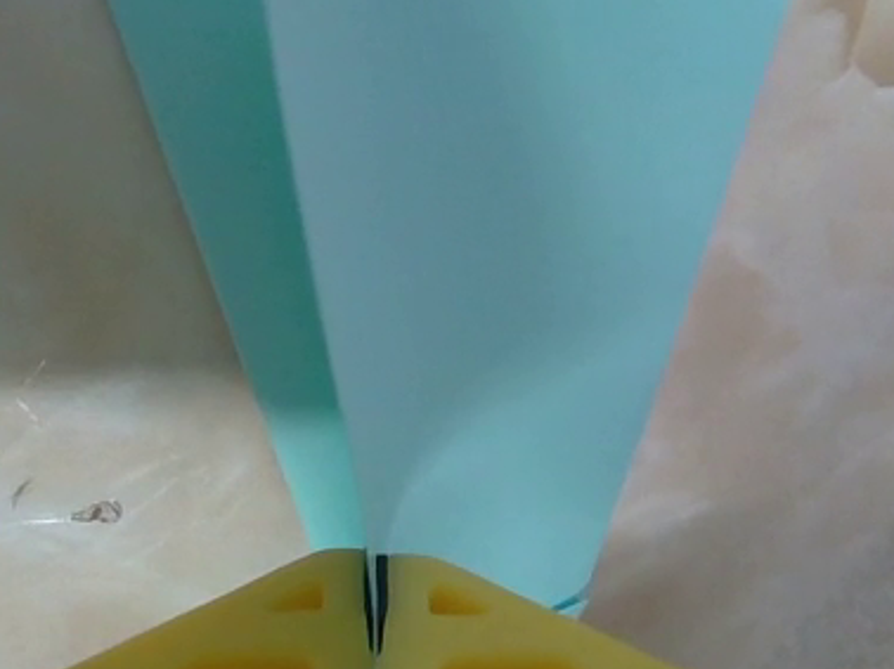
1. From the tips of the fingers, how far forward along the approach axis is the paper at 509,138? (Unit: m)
0.030 metres.
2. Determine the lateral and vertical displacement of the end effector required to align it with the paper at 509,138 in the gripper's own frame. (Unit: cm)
Right 1.4 centimetres / up 3.9 centimetres.
